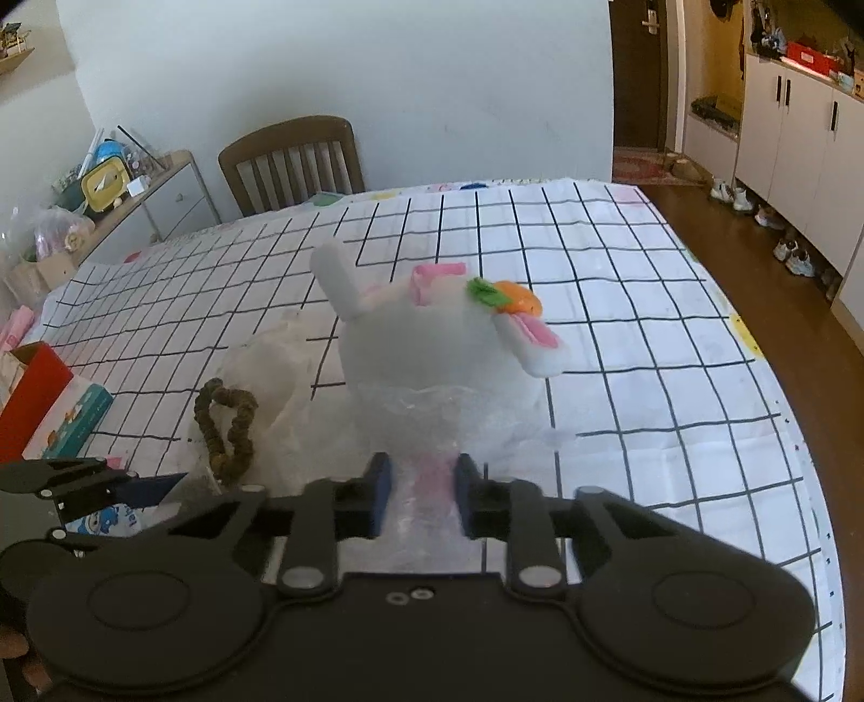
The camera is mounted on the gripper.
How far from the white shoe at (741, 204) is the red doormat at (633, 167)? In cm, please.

about 74.9 cm

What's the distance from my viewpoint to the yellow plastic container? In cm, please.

about 76.9 cm

